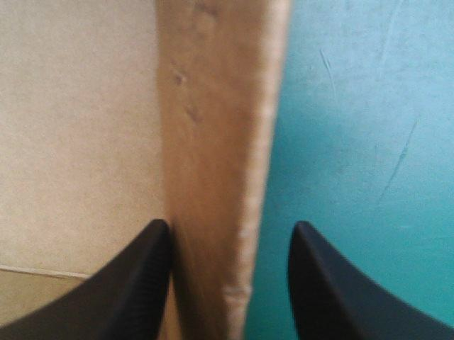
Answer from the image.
Sighting down the gripper, is the teal-green cover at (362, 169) within 45mm of that line? Answer in JSON.
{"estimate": false}
gripper pushed 100mm where it points... still short of the teal-green cover? Answer in JSON.
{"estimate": false}
